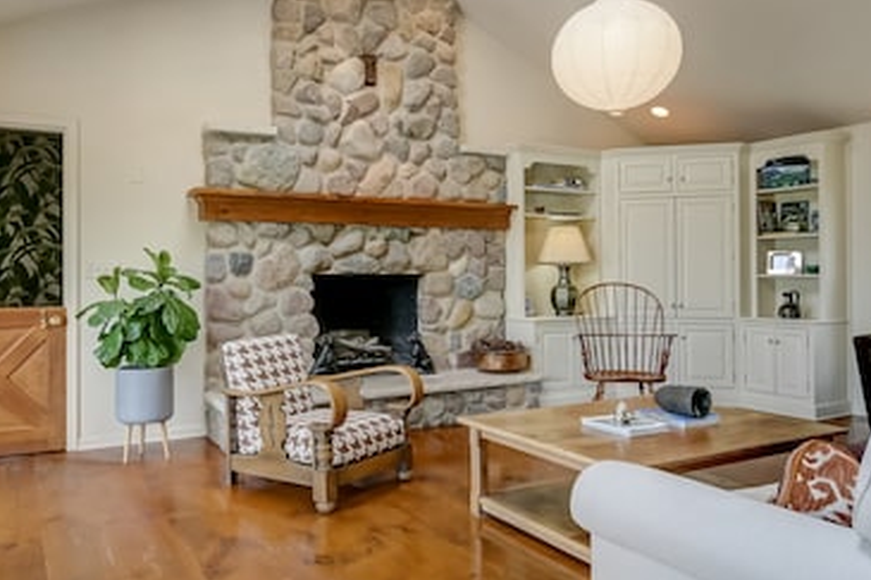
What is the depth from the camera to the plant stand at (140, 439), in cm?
478.9
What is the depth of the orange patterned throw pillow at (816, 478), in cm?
170.2
